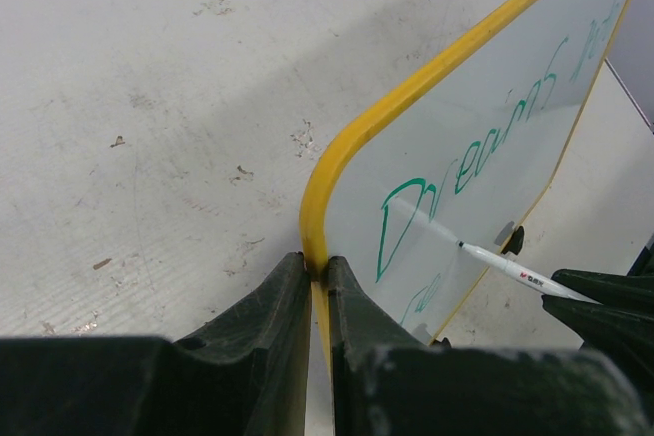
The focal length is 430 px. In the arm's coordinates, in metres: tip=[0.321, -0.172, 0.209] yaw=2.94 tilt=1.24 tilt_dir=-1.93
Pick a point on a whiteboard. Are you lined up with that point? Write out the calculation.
Whiteboard: pixel (433, 173)
Spot straight below the gripper: (212, 312)
Offset right in the image ≈ 0.051 m
Offset up in the image ≈ 0.042 m
Image right, in the arm's axes = (cos(yaw), sin(yaw)) = (cos(2.94), sin(2.94)) = (-0.980, 0.200)
Image up, in the arm's axes = (-sin(yaw), cos(yaw)) = (-0.200, -0.980)
Move = offset right × image right + offset up × image up = 0.051 × (-0.980, 0.200) + 0.042 × (-0.200, -0.980) = (-0.058, -0.031) m
Goal = tip + move = (0.321, -0.172) + (-0.058, -0.031) = (0.263, -0.203) m
Distance to move = √((-0.058)² + (-0.031)²) = 0.066 m
Lined up (within 0.02 m)? 0.066 ≥ 0.02, so no
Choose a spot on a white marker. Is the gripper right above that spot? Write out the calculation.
White marker: pixel (539, 283)
Spot straight below the gripper: (212, 312)
Offset right in the image ≈ 0.171 m
Offset up in the image ≈ 0.013 m
Image right, in the arm's axes = (cos(yaw), sin(yaw)) = (cos(2.94), sin(2.94)) = (-0.980, 0.200)
Image up, in the arm's axes = (-sin(yaw), cos(yaw)) = (-0.200, -0.980)
Move = offset right × image right + offset up × image up = 0.171 × (-0.980, 0.200) + 0.013 × (-0.200, -0.980) = (-0.170, 0.021) m
Goal = tip + move = (0.321, -0.172) + (-0.170, 0.021) = (0.151, -0.151) m
Distance to move = √((-0.170)² + 0.021²) = 0.171 m
Lined up (within 0.02 m)? 0.171 ≥ 0.02, so no
